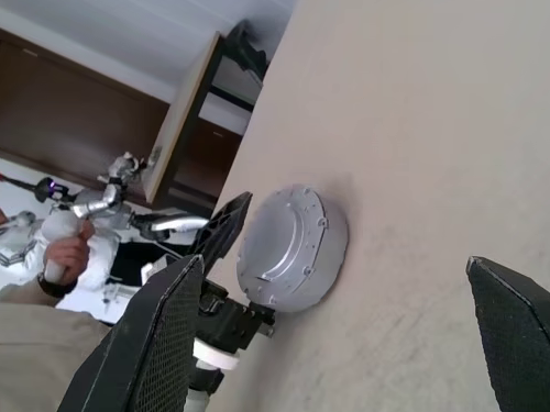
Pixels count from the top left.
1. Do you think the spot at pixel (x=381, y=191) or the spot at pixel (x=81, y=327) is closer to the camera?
The spot at pixel (x=381, y=191).
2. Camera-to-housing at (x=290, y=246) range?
0.325 m.
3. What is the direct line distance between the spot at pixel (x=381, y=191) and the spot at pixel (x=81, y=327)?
0.674 m.
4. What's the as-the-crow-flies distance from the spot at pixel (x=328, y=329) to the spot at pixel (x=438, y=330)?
0.104 m.
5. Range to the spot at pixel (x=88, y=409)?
0.062 m.
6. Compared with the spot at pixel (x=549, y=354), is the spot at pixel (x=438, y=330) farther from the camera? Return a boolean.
True
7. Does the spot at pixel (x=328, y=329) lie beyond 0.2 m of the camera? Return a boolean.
True
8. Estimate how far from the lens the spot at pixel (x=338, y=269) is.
0.323 m.
